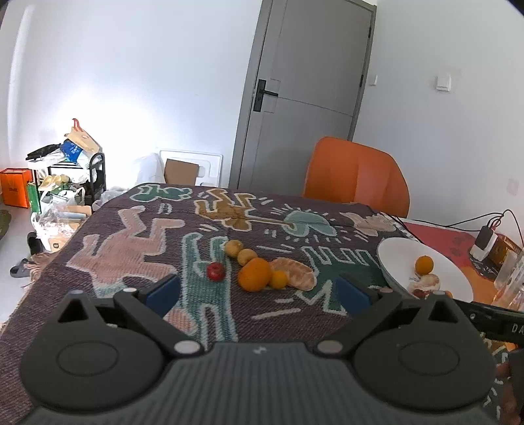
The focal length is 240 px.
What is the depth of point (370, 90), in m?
1.512
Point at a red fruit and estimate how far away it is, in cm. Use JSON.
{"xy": [215, 270], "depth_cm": 29.3}
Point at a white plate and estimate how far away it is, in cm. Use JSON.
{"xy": [397, 254], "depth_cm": 40.2}
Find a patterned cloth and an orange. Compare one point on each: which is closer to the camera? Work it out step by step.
Patterned cloth: pixel (155, 230), depth ~ 37.4 cm
Orange: pixel (253, 276), depth ~ 28.5 cm
Depths: 28.5 < 37.4
Closer: orange
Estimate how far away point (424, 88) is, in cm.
97.7
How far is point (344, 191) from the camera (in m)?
0.891
